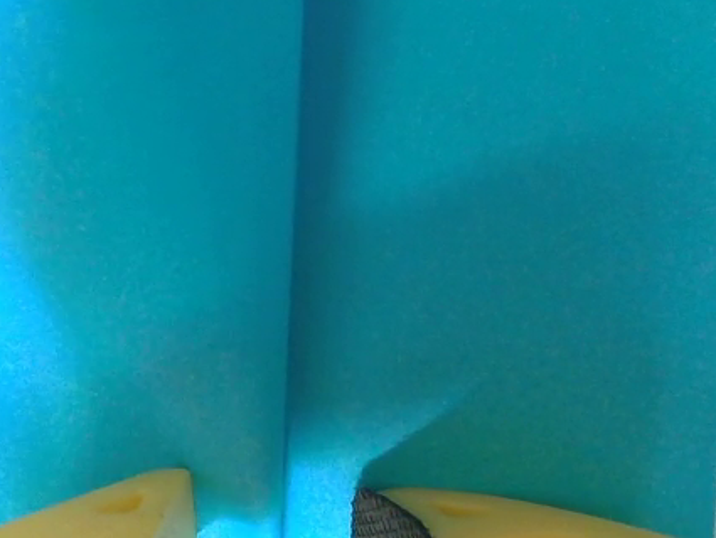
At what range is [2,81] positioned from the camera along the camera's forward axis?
0.236ft

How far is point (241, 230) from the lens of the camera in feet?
0.234

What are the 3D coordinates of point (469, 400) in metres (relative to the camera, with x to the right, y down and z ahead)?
(0.012, 0.014, 0.075)

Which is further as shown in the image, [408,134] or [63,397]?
[63,397]

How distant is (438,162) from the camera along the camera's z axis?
6.4 cm

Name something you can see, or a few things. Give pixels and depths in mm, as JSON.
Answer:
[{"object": "paper", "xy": [423, 177], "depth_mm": 65}]

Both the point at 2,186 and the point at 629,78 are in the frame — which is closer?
the point at 629,78

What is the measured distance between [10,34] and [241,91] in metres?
0.029

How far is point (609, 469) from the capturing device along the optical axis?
73 mm

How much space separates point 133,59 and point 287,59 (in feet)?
0.054

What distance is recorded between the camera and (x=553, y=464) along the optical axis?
0.075 meters

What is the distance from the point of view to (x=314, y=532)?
9.0cm

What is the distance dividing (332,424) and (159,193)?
0.034m

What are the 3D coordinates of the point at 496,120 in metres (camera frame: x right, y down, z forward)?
(0.013, -0.014, 0.061)

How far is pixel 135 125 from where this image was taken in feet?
0.224

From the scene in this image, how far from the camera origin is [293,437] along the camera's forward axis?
0.083 metres

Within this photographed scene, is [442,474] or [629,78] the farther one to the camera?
[442,474]
